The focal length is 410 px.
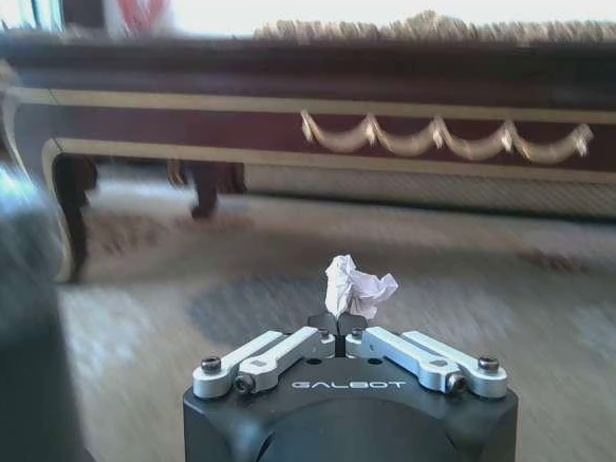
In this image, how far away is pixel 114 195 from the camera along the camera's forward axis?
1922 millimetres

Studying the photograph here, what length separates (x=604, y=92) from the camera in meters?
0.610

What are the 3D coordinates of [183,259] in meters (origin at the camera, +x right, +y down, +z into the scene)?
(-0.339, 0.077, 1.134)

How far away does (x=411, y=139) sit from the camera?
2.257 ft

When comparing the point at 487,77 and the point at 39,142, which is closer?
the point at 487,77

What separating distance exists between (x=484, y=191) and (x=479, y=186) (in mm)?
33

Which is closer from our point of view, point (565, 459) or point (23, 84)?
point (565, 459)

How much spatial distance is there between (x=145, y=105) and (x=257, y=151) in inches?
8.93

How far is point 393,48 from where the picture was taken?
0.630m

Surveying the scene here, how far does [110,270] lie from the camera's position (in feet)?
3.393

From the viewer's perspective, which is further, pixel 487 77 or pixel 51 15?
pixel 51 15

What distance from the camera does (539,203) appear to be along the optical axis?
175.9 centimetres

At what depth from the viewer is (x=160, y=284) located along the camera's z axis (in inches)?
37.75

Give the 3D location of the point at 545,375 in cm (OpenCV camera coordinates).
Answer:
(38.4, 23.4, 66.1)

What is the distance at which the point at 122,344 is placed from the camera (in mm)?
711

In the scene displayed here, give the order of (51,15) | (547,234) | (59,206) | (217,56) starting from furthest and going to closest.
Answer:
(51,15) > (547,234) > (59,206) > (217,56)

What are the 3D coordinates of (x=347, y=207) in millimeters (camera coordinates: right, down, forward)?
(180, -108, 1906)

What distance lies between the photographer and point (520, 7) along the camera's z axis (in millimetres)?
2381

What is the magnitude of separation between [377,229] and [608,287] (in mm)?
723

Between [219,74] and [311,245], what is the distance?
0.686m

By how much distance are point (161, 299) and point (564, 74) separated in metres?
0.841

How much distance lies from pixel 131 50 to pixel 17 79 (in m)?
0.271

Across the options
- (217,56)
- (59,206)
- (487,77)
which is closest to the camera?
(487,77)
